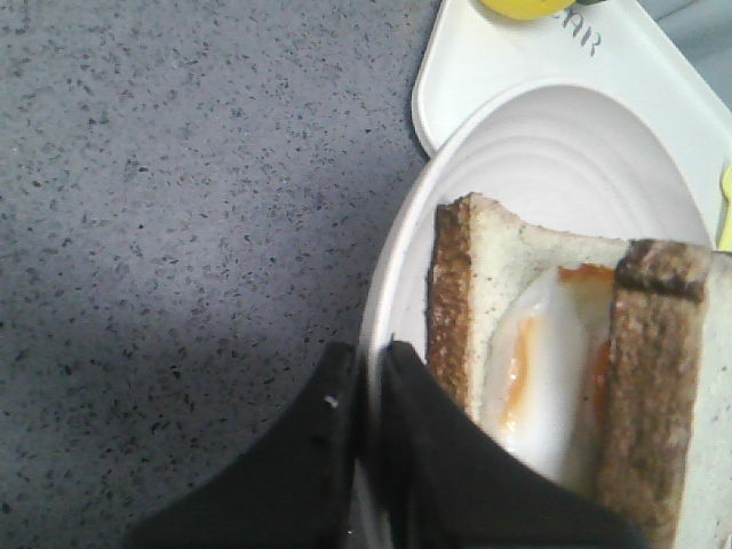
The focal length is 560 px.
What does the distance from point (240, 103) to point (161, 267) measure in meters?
0.078

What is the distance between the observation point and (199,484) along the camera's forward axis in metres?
0.188

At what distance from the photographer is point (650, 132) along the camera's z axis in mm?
203

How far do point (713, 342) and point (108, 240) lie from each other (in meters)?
0.188

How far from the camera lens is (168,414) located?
0.617 feet

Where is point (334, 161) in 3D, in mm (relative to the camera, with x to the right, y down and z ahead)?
(-15, -40, 255)

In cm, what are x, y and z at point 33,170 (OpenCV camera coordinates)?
(-10.8, -2.5, 18.3)

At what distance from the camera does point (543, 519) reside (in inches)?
2.41

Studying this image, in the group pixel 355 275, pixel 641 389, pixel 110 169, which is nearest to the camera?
pixel 641 389

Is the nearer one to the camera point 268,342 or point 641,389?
point 641,389

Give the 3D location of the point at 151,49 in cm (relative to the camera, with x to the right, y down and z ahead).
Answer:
(-8.3, -7.7, 21.7)

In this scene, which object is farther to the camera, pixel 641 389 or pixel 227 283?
pixel 227 283

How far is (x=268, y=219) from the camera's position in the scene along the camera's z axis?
0.227 m

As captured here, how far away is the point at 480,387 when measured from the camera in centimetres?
14.7

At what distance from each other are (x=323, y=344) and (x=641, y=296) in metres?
0.121

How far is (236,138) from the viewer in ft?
0.749

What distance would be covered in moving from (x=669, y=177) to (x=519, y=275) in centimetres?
9.1

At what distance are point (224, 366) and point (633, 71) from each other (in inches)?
16.15

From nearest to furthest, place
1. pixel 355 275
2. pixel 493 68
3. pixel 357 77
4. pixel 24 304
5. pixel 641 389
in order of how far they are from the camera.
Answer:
pixel 641 389 → pixel 24 304 → pixel 355 275 → pixel 357 77 → pixel 493 68

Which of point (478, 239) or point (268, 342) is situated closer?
point (478, 239)

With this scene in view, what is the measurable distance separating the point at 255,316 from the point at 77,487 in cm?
7.8

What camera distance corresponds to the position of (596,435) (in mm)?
150

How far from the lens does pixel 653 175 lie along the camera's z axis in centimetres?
21.2
